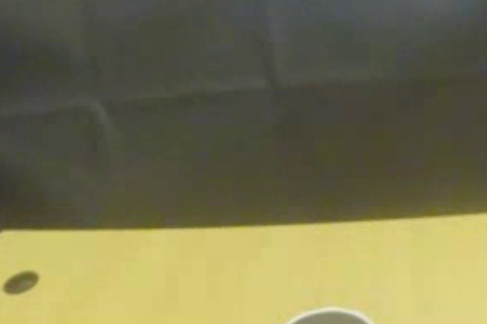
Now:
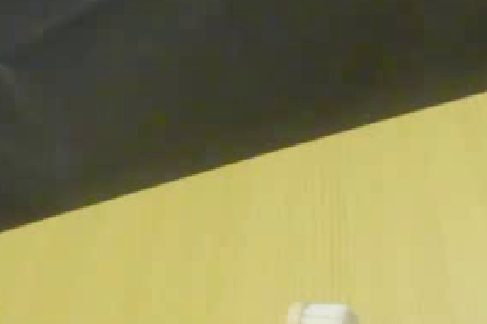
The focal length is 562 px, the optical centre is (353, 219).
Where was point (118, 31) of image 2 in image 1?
[199, 118]
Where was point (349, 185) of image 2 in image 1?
[331, 252]
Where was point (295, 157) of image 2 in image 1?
[298, 231]
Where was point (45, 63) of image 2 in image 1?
[135, 123]
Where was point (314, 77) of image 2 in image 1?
[322, 188]
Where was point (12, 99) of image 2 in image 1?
[96, 140]
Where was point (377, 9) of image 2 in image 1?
[379, 151]
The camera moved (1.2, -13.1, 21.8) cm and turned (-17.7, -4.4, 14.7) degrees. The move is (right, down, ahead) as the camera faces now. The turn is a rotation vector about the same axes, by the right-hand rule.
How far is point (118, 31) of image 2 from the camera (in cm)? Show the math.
In image 1: (199, 118)
Lens distortion: too large to triangulate
Depth by eye ≈ 54.4 cm
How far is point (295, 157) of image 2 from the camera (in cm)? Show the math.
In image 1: (298, 231)
Lens distortion: too large to triangulate
Depth by eye ≈ 48.3 cm
